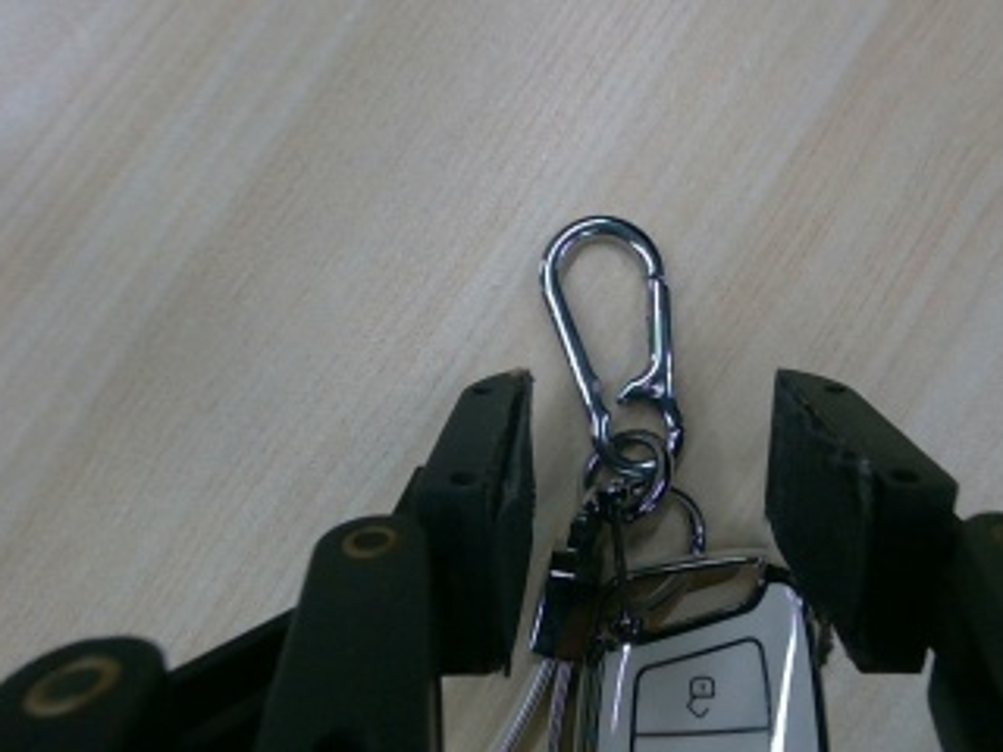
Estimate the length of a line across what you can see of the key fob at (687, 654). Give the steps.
True size ≈ 3.4 cm
Edge pixels: (597, 654), (819, 654)
Size in pixels = 819 - 597 = 222 px
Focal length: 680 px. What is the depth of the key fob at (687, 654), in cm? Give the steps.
Depth = focal length · true size / size in pixels = 680 · 3.4 / 222 = 10.4 cm
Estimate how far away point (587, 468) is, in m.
0.119
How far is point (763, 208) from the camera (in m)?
0.125
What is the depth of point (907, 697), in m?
0.119
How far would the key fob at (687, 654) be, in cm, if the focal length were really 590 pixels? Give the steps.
Depth = focal length · true size / size in pixels = 590 · 3.4 / 222 = 9.0 cm
